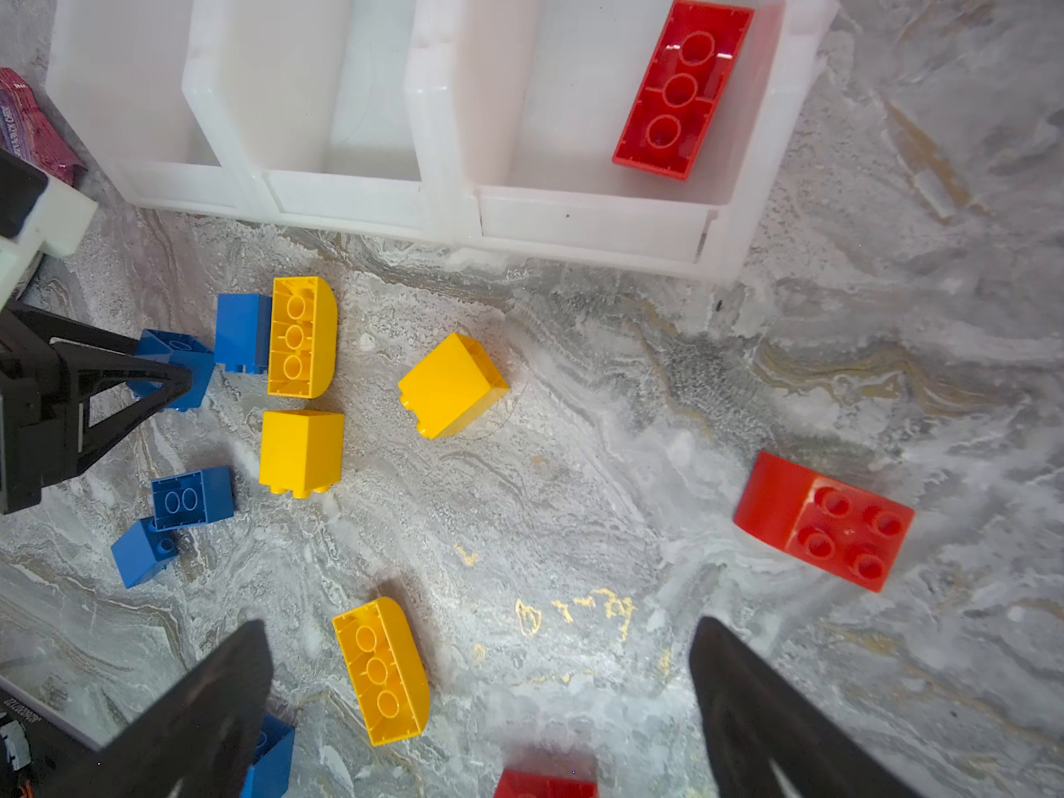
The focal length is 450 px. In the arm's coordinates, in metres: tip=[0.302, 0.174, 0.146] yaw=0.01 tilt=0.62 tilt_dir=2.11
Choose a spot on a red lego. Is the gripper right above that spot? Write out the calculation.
Red lego: at (834, 525)
Going straight down, the gripper lands at: (570, 519)
Gap right in the picture ≈ 0.102 m
Gap up in the picture ≈ 0.008 m
Picture right, in the arm's axes = (cos(yaw), sin(yaw)) = (cos(0.01), sin(0.01)) = (1.000, 0.010)
Picture up, in the arm's axes = (-sin(yaw), cos(yaw)) = (-0.010, 1.000)
Move = gap right * picture right + gap up * picture up = 0.102 * (1.000, 0.010) + 0.008 * (-0.010, 1.000) = (0.102, 0.009) m
New position = tip + move = (0.302, 0.174) + (0.102, 0.009) = (0.404, 0.183) m
Length of the move = sqrt(0.102^2 + 0.009^2) = 0.102 m
Lined up (within 0.02 m)? 0.102 >= 0.02, so no
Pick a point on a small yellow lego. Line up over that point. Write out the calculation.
Small yellow lego: at (302, 436)
Going straight down, the gripper lands at: (570, 519)
Gap right in the picture ≈ -0.139 m
Gap up in the picture ≈ 0.037 m
Picture right, in the arm's axes = (cos(yaw), sin(yaw)) = (cos(0.01), sin(0.01)) = (1.000, 0.010)
Picture up, in the arm's axes = (-sin(yaw), cos(yaw)) = (-0.010, 1.000)
Move = gap right * picture right + gap up * picture up = -0.139 * (1.000, 0.010) + 0.037 * (-0.010, 1.000) = (-0.139, 0.036) m
New position = tip + move = (0.302, 0.174) + (-0.139, 0.036) = (0.163, 0.210) m
Length of the move = sqrt((-0.139)^2 + 0.036^2) = 0.144 m
Already lined up (within 0.02 m)? 0.144 >= 0.02, so no
